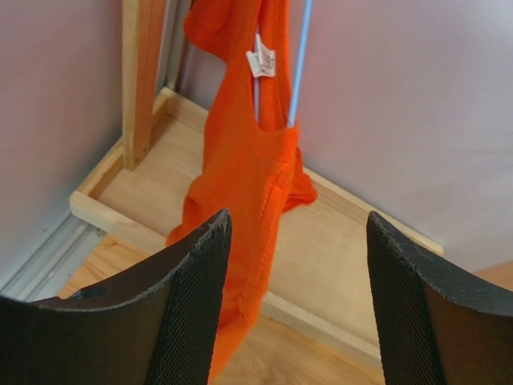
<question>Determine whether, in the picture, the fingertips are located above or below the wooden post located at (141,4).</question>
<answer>below</answer>
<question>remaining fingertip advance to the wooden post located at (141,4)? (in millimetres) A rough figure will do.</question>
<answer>241 millimetres</answer>
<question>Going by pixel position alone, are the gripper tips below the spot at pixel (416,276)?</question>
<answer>no</answer>
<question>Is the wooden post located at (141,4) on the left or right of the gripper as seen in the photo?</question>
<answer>left</answer>
